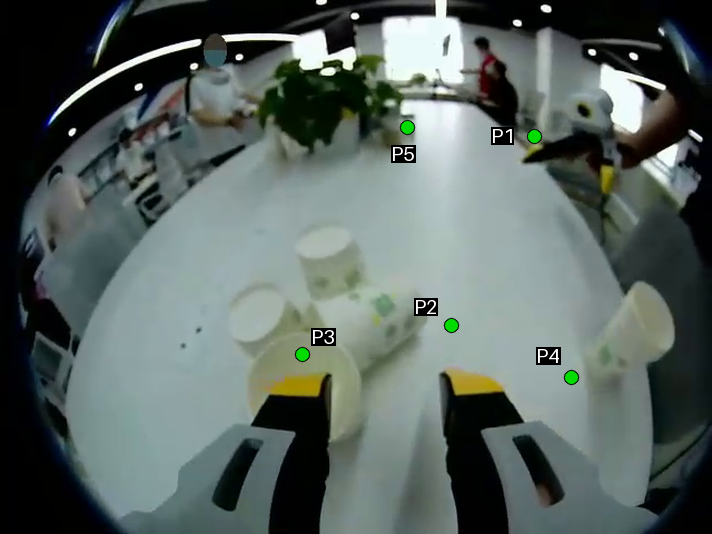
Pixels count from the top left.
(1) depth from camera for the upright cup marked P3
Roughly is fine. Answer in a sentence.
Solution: The upright cup marked P3 appears at a camera distance of 14 cm.
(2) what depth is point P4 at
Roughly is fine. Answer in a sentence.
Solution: The depth at point P4 is 16 cm.
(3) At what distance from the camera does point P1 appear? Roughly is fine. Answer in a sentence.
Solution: In camera coordinates, point P1 has a depth of 208 cm.
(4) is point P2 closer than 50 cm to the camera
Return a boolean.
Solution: true
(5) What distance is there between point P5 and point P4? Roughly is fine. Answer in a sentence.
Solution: distance from point P5 to point P4 is roughly 69 cm
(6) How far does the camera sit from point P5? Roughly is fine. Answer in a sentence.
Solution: Point P5 is at a depth of 60 cm.
